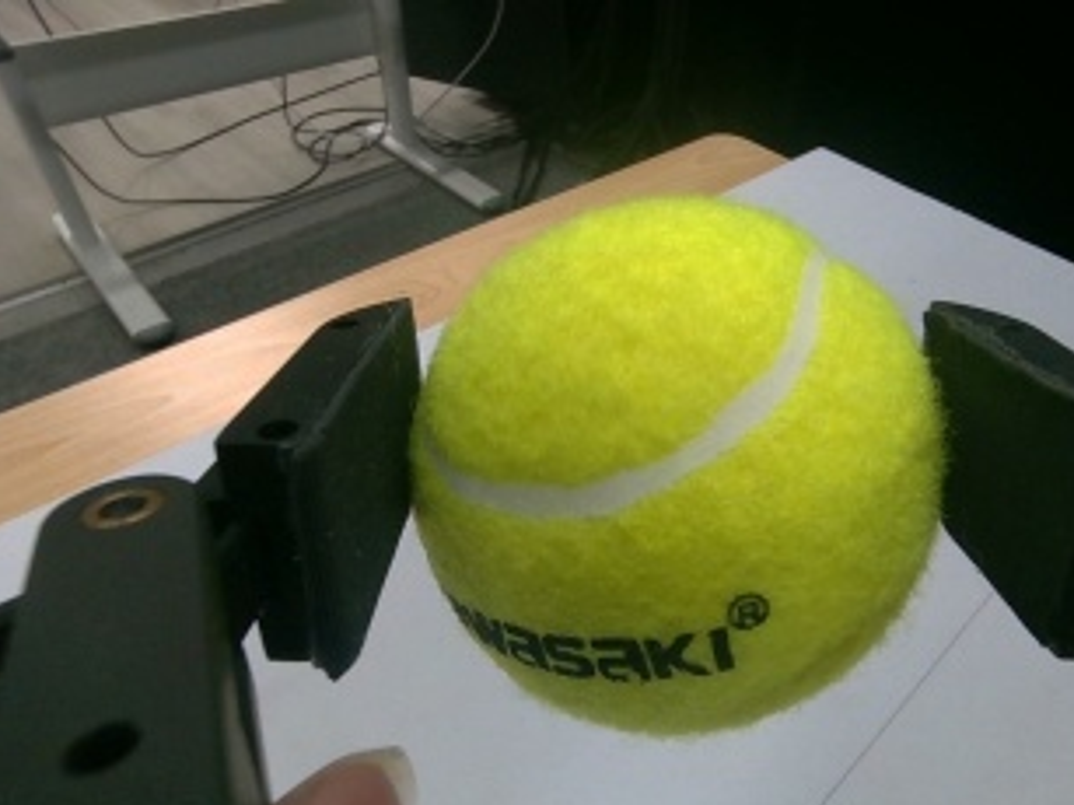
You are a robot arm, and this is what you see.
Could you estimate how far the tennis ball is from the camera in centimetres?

~6.5 centimetres

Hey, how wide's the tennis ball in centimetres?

~5.6 centimetres

